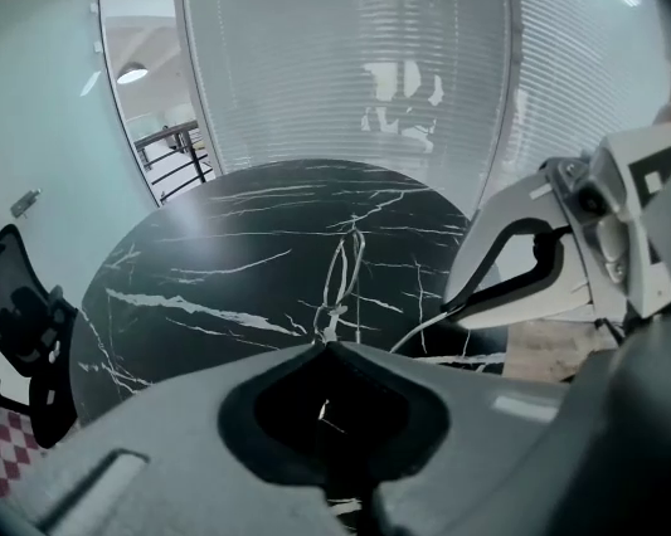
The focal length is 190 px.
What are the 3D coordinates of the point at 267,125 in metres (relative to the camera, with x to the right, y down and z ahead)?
(-0.251, -0.531, 0.571)

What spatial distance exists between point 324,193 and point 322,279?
245 mm

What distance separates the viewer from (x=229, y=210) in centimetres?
37.1

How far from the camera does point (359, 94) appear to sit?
1.473ft

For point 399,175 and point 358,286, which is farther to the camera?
point 399,175

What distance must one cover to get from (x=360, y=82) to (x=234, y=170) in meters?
0.640

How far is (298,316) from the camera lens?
0.664 ft

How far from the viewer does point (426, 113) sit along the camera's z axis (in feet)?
1.447

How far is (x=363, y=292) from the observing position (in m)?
0.221

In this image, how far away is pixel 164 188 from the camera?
1.355m

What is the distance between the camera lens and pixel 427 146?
0.511 meters

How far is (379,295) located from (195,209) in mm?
466

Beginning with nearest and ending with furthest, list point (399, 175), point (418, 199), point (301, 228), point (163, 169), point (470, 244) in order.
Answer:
1. point (470, 244)
2. point (301, 228)
3. point (418, 199)
4. point (399, 175)
5. point (163, 169)

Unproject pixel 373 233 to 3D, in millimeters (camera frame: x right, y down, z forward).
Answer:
(60, -55, 297)

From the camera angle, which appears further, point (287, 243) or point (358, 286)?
point (287, 243)

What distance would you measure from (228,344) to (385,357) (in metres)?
0.168

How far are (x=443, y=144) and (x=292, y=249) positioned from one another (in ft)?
1.933

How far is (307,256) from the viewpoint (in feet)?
0.871

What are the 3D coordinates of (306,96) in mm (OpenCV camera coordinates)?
(-90, -561, 478)

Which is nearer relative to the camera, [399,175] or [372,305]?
[372,305]

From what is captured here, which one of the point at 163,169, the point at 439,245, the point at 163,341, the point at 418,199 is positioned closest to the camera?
the point at 163,341

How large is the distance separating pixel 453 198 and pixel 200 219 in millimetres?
780

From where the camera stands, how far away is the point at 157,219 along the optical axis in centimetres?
37.4
